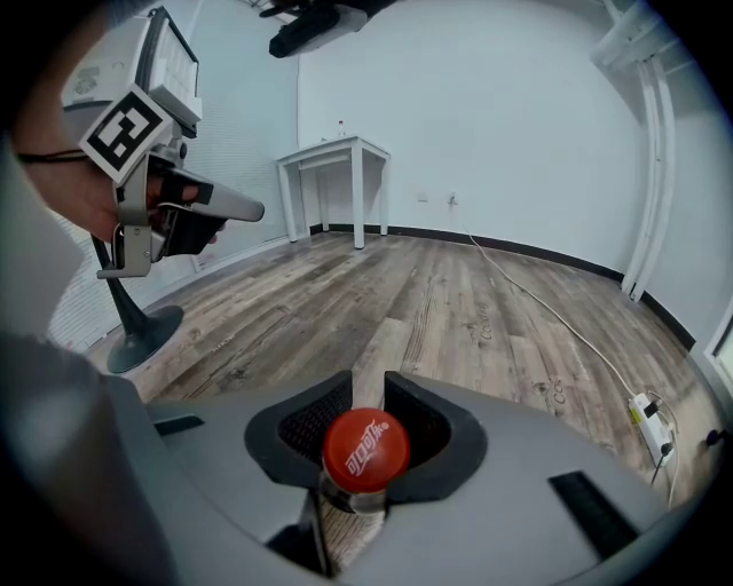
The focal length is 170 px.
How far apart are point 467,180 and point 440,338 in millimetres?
1387

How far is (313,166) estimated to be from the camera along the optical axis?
1.151 meters

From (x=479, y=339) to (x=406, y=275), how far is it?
464mm

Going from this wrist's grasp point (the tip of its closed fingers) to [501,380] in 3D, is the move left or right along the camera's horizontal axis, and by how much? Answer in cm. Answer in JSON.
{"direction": "right", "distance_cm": 32.2}

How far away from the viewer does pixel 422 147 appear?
1.191 metres

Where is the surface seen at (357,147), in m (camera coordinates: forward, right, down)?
(0.907, -0.073, -0.873)

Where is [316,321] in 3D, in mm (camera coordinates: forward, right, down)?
(532, -168, 109)

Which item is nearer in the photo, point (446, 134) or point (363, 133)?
point (446, 134)

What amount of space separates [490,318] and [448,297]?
18.1cm

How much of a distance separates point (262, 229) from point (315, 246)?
0.501m

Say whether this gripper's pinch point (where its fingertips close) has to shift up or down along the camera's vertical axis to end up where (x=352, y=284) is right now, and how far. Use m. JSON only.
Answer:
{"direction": "up", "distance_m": 0.064}

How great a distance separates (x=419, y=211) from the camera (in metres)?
1.469

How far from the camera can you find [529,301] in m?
0.610

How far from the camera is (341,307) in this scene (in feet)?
1.965

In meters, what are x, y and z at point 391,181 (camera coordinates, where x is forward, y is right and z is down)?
(1.439, 0.198, -0.969)

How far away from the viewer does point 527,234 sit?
113.5 centimetres

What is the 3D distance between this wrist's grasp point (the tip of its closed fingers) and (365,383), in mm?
286

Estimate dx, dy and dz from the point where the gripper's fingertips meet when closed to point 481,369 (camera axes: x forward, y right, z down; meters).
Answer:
(0.255, 0.284, 0.151)

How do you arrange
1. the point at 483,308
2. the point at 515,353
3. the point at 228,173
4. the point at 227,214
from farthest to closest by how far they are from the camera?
1. the point at 228,173
2. the point at 483,308
3. the point at 515,353
4. the point at 227,214

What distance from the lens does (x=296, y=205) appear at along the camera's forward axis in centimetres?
153.0

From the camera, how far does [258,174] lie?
43.39 inches

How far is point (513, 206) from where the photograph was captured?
110.0 cm

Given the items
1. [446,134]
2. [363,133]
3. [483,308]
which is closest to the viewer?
[483,308]

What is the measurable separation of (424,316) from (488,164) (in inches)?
55.46

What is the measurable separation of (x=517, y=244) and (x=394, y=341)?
59.48 inches

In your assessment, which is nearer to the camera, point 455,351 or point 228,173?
point 455,351

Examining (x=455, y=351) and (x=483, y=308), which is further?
(x=483, y=308)
